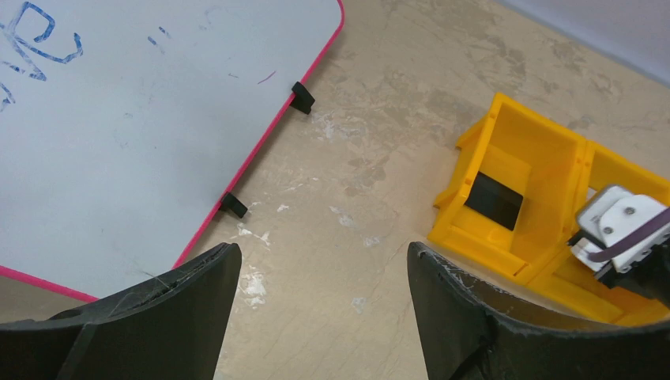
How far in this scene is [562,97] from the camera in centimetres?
50.7

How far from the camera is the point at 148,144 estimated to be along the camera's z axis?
28.8 cm

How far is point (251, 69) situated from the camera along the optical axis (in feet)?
1.144

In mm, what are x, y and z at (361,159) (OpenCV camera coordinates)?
(26, -41, 416)

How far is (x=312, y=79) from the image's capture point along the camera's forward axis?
1.444 ft

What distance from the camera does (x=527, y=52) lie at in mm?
524

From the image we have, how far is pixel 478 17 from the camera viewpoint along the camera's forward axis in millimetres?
530

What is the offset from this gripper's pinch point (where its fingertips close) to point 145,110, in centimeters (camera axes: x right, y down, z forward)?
(-15.5, -9.4, 13.5)

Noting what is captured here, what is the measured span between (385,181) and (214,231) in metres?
0.203

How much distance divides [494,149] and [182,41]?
38.3cm

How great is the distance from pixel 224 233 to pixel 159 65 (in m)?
0.172

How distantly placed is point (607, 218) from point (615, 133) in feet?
1.120

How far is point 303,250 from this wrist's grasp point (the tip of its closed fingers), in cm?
22.7

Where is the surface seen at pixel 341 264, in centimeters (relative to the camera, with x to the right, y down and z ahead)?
(0.2, 7.8, 37.3)

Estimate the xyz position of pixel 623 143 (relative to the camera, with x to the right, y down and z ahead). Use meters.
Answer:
(0.421, -0.074, 0.498)

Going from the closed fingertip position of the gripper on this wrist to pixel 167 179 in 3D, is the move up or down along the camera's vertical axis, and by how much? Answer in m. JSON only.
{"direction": "up", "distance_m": 0.038}

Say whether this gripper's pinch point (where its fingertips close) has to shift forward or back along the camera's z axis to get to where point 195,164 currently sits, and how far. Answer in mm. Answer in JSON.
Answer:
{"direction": "forward", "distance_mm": 172}

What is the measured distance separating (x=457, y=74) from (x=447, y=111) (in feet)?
0.220

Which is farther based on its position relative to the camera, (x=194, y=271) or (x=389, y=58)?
(x=389, y=58)

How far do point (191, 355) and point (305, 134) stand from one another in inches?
13.26

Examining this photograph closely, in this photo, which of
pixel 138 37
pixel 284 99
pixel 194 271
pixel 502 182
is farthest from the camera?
pixel 502 182

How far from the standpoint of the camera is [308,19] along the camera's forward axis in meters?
0.394

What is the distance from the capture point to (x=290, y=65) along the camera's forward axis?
1.260ft

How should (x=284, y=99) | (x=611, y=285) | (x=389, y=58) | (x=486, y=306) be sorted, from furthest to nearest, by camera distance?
1. (x=389, y=58)
2. (x=284, y=99)
3. (x=611, y=285)
4. (x=486, y=306)

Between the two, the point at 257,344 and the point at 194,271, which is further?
the point at 257,344

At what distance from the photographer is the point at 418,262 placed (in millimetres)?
129

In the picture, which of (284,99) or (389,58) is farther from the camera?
(389,58)
